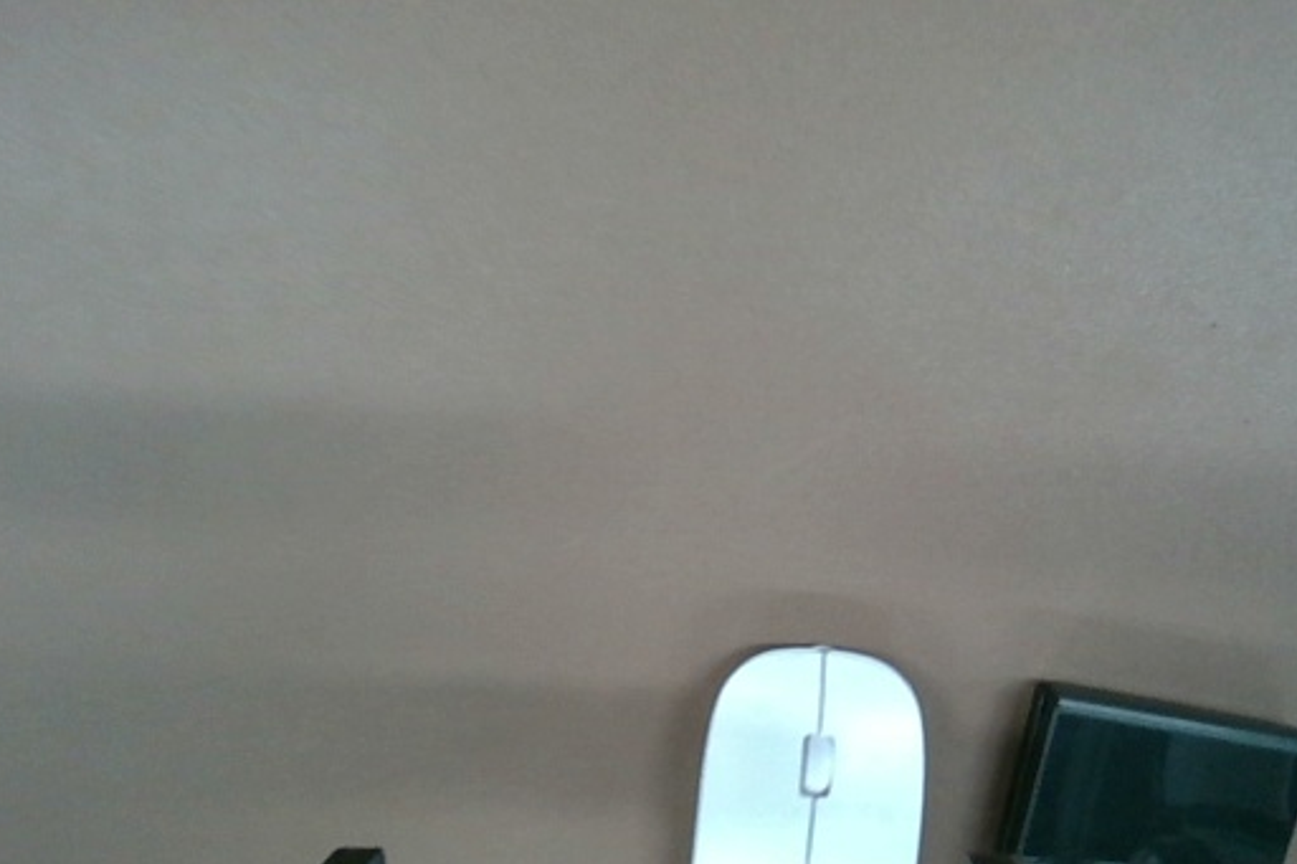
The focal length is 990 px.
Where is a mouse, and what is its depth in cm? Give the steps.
Location: (806, 852)
Edges: (694, 831), (918, 853)
Apparent span = √((918 − 694)² + (853 − 831)²) = 225 px
True span ≈ 5.8 cm
Depth = focal length × true span ÷ apparent span = 990 × 5.8 ÷ 225 = 25.5 cm
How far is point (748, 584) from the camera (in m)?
0.26
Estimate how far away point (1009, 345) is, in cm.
24.9
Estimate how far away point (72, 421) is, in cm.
25.1
